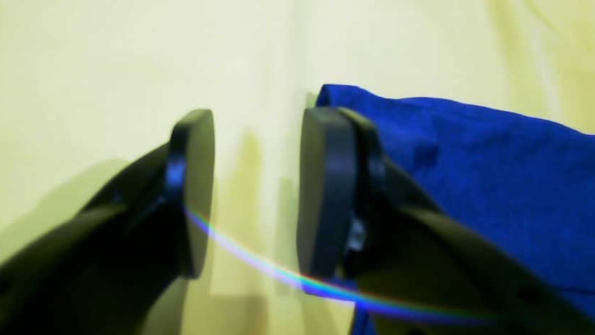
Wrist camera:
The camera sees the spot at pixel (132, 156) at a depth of 14.8 centimetres.
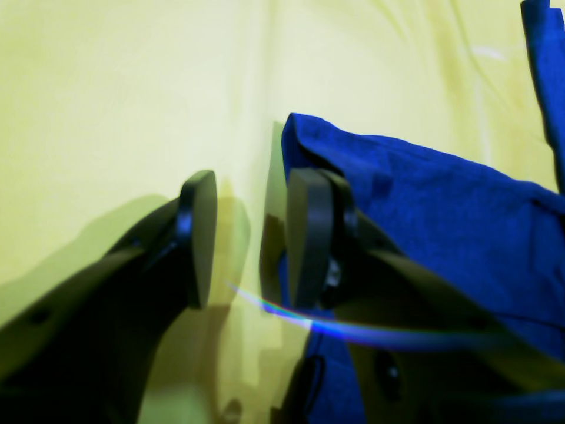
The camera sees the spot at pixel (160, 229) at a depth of 8.4 centimetres.
